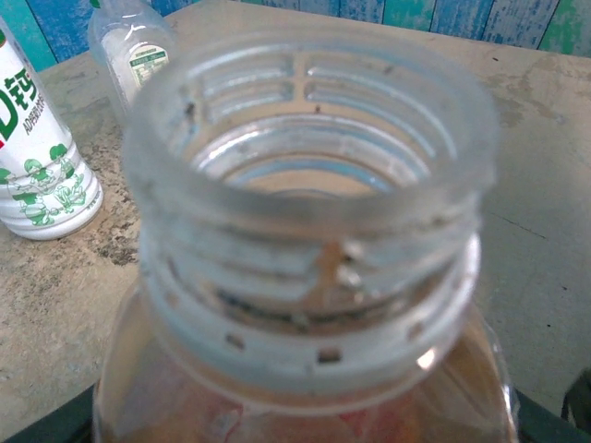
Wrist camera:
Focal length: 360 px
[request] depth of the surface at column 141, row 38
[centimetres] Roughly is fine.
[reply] 27 centimetres.
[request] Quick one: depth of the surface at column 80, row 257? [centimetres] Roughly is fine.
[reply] 25 centimetres.
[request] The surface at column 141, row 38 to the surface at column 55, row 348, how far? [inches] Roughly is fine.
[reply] 9 inches.
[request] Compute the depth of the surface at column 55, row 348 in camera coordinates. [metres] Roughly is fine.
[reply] 0.20 metres.
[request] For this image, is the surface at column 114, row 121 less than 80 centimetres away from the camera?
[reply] Yep.
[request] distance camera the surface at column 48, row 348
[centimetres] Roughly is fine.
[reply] 20 centimetres.
